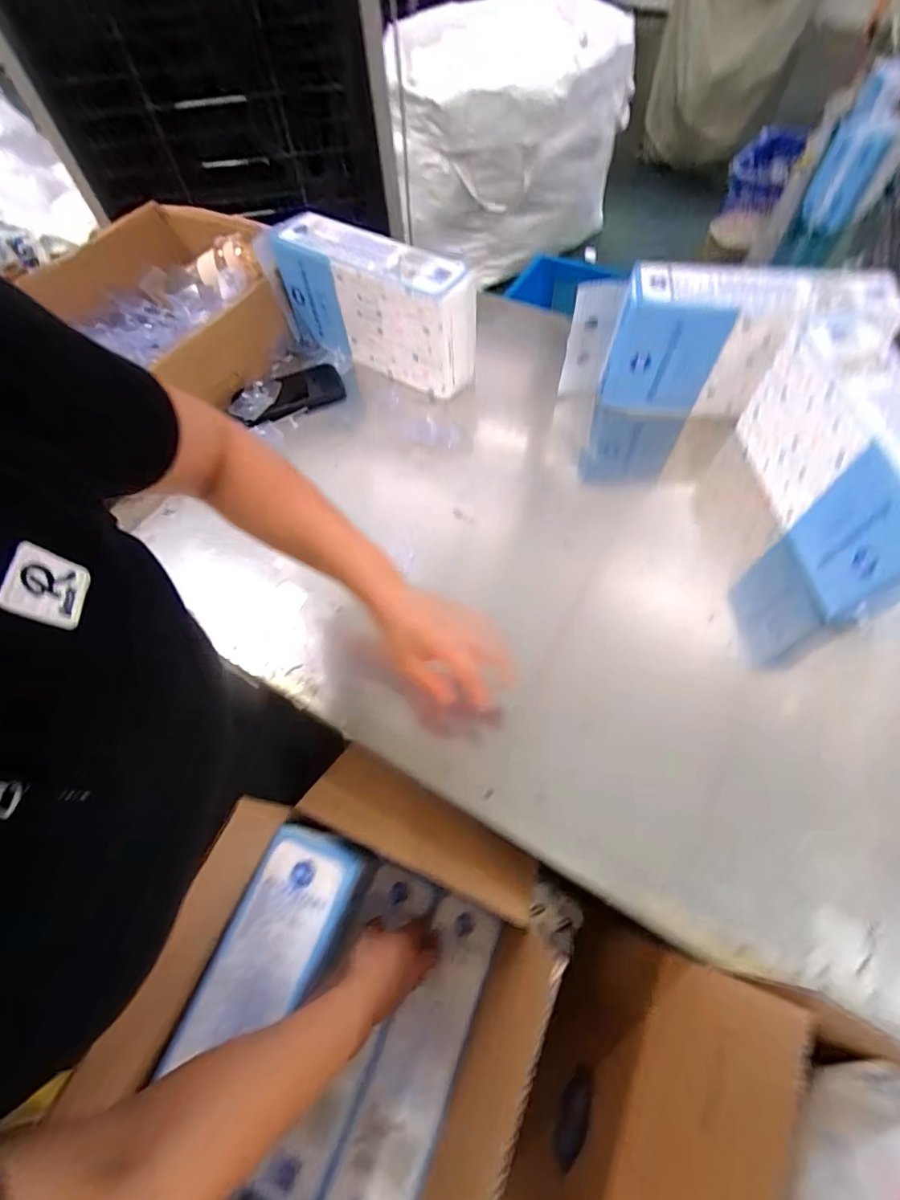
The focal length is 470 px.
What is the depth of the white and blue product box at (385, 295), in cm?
72.5
